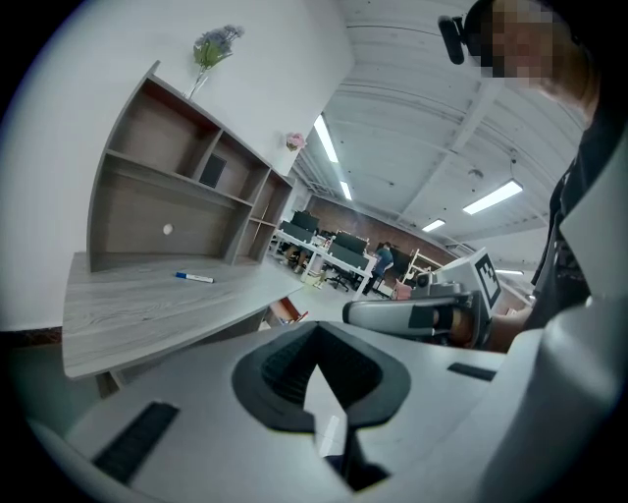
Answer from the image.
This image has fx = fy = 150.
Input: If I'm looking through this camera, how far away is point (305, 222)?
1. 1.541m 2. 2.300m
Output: 2
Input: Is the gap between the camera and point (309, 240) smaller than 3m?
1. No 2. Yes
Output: 2
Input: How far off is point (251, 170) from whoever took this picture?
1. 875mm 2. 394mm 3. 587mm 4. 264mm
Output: 3
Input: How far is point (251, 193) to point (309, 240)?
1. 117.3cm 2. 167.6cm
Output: 2
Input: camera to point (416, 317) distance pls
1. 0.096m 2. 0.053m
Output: 1
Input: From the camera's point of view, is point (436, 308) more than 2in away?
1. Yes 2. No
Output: 1
